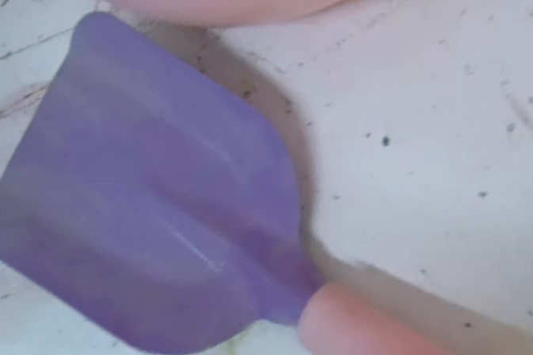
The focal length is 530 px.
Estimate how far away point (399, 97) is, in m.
0.144
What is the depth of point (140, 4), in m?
0.135
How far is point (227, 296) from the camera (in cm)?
14.3
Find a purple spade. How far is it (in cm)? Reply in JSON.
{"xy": [141, 207], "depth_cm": 14.7}
